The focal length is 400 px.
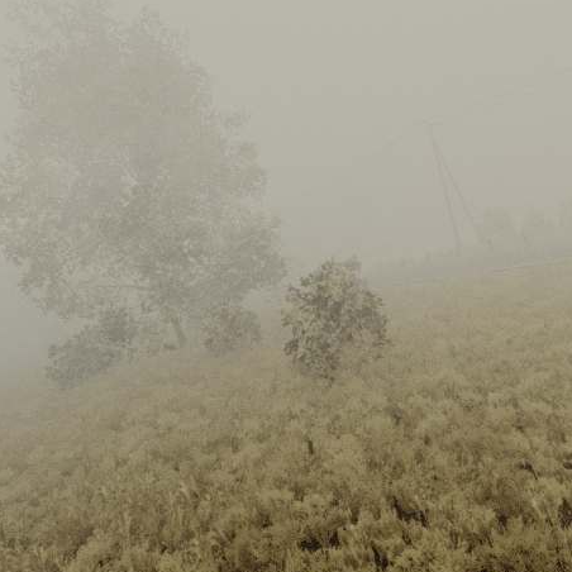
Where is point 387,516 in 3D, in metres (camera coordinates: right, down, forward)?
(1.34, 3.00, 5.68)

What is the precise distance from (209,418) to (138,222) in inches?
462

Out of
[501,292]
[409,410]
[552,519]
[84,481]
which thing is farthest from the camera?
[501,292]

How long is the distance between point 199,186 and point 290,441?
2035 cm

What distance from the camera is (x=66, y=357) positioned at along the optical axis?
2139 centimetres

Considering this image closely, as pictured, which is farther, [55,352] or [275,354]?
[55,352]

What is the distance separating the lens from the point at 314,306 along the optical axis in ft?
40.6

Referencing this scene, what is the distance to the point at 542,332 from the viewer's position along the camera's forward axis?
1132 cm

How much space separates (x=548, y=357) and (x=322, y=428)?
16.7ft

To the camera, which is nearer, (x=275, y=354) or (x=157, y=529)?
(x=157, y=529)

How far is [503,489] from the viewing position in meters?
5.58

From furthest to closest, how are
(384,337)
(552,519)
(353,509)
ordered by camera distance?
(384,337)
(353,509)
(552,519)

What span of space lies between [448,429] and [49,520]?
23.2 ft

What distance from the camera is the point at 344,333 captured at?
12603mm

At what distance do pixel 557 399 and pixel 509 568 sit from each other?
370 centimetres

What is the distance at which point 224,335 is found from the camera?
1873 centimetres

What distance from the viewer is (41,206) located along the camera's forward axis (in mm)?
19988

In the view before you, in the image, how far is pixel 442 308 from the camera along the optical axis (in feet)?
49.7

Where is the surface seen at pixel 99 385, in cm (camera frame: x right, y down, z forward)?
(-897, 466, 1988)

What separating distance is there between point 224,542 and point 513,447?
14.9 ft

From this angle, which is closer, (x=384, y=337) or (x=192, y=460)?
(x=192, y=460)
